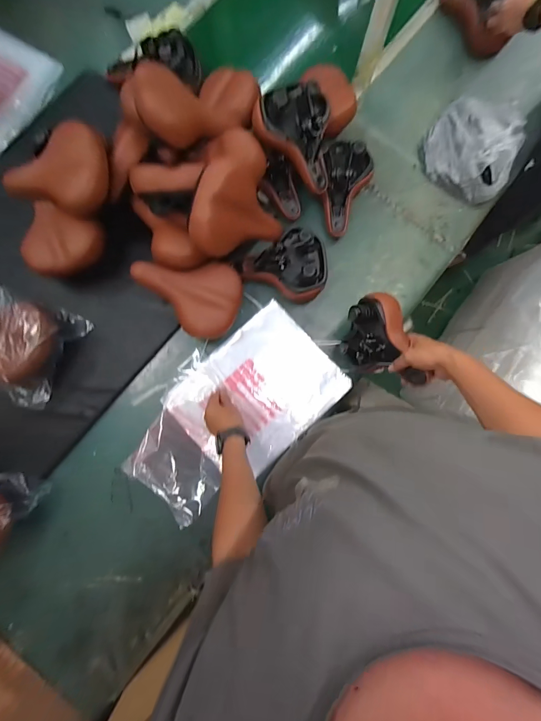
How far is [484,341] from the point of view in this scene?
3.604 feet

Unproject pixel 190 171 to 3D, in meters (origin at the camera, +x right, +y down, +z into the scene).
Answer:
(-0.175, -0.411, 0.709)

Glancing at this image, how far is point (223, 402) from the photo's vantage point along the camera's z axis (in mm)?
756

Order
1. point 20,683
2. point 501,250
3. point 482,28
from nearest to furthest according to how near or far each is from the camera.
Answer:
point 20,683
point 482,28
point 501,250

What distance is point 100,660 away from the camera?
756 mm

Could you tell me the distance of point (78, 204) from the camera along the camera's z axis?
717mm

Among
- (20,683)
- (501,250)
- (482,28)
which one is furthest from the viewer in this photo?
(501,250)

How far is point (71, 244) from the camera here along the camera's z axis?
0.763 metres

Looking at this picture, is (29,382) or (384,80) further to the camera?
(384,80)

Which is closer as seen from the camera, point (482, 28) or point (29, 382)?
point (29, 382)

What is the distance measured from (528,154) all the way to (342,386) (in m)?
0.873

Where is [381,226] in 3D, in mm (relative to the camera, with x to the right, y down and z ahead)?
(308, -373, 907)

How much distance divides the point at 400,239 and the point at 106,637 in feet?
4.078

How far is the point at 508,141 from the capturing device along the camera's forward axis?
850mm

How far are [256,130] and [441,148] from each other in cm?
51.2

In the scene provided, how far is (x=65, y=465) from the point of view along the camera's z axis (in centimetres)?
79.9

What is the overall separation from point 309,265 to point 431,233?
1.264 ft

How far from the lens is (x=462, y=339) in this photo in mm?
1345

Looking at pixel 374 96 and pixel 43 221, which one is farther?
pixel 374 96

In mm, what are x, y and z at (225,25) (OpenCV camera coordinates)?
(-159, -1192, 1162)

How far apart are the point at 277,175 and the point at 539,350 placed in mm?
833

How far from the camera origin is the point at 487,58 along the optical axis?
960 millimetres

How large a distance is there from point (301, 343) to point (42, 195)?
2.260 ft
